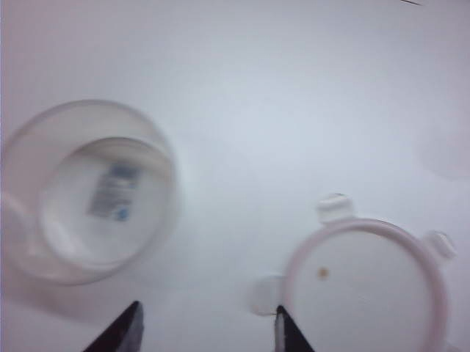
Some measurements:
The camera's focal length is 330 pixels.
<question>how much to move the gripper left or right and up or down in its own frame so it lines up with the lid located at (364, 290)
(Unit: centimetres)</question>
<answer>right by 12.6; down by 18.1</answer>
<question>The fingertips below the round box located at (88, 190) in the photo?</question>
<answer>yes</answer>
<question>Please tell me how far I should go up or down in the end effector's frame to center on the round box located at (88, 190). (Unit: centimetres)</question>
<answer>down by 11.2</answer>
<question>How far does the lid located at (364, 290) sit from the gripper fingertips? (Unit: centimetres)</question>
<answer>27.1</answer>
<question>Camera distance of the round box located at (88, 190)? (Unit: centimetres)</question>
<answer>34.5</answer>
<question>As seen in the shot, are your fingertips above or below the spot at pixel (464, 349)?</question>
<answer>above</answer>
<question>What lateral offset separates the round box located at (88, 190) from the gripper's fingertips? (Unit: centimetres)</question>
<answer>left by 15.1</answer>
